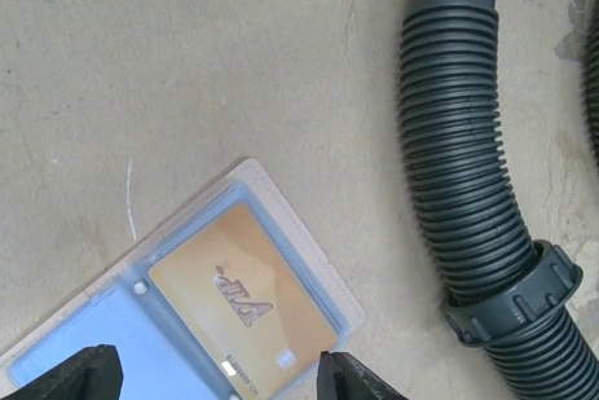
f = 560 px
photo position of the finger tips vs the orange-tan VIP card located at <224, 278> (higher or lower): lower
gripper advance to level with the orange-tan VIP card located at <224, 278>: 8.9 centimetres
